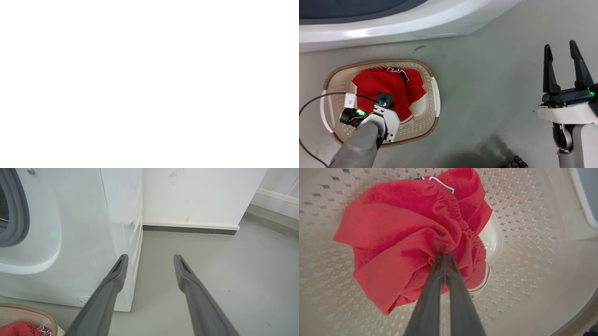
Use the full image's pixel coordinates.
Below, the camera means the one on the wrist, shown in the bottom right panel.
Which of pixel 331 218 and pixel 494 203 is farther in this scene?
pixel 494 203

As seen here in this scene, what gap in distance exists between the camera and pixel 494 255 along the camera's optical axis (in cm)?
24.0

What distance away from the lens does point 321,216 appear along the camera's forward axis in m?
0.125

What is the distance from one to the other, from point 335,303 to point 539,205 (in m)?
0.283

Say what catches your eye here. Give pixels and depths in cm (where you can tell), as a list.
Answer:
- red clothes (397, 237)
- basket (532, 249): 17.7 cm

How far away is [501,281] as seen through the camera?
19.1 centimetres

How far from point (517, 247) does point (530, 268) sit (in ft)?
0.160

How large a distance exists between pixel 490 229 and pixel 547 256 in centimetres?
10.7

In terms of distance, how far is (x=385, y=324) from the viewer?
171 millimetres

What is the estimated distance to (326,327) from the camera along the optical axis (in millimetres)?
115

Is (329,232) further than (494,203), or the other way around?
(494,203)

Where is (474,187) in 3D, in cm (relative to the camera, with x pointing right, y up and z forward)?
(4.2, 9.6, 17.8)

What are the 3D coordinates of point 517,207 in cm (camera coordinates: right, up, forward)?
(10.9, 6.6, 17.8)

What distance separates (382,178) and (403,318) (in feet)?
0.692

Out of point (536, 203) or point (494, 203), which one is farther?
point (494, 203)

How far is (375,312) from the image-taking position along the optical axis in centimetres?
17.1

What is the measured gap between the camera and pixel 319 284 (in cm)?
12.6

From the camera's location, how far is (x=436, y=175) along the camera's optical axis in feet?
0.599
